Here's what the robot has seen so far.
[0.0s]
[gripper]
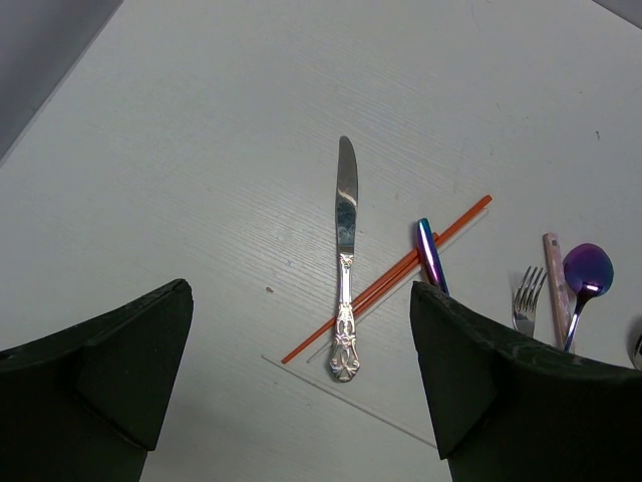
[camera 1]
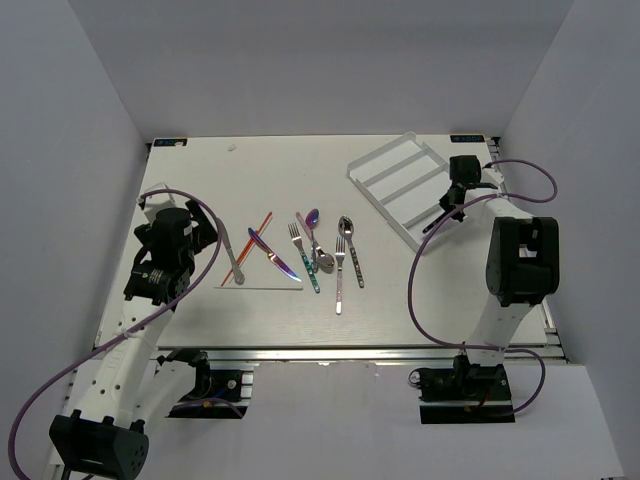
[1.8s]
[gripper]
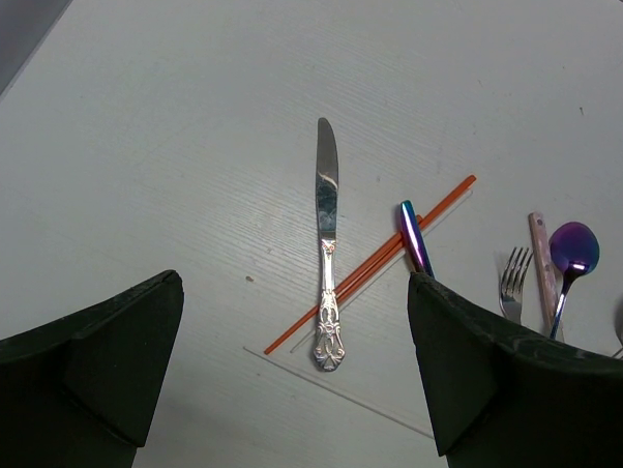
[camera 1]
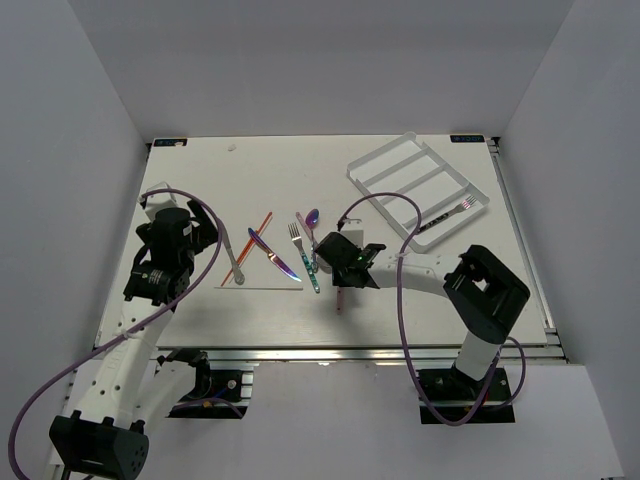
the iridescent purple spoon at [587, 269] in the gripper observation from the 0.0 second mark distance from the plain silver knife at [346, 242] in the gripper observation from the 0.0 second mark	0.243 meters
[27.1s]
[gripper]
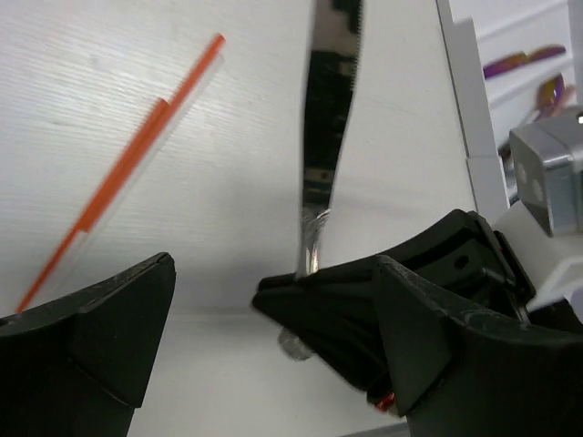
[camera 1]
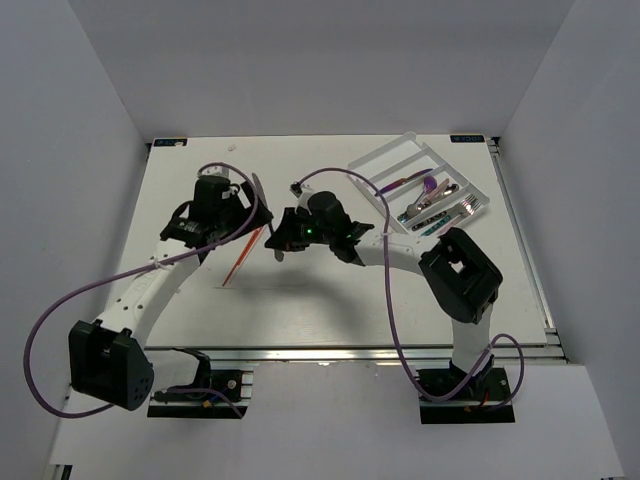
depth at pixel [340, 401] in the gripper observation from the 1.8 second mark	0.344 meters
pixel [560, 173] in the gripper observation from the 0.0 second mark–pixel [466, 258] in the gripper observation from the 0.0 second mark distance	0.153 meters
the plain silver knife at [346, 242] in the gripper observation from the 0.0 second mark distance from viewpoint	0.367 meters
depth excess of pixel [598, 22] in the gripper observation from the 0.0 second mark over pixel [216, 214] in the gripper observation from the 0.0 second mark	0.121 meters
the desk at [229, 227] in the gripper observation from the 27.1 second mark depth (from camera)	0.319 meters
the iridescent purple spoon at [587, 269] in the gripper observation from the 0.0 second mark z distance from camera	0.386 meters
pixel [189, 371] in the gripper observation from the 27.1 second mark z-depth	0.321 meters
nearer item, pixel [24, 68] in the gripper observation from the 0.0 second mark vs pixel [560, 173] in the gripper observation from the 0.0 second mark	Pixel [24, 68] in the gripper observation from the 0.0 second mark
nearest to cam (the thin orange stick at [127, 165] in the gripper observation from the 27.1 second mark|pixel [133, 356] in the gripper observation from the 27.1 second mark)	Pixel [133, 356] in the gripper observation from the 27.1 second mark
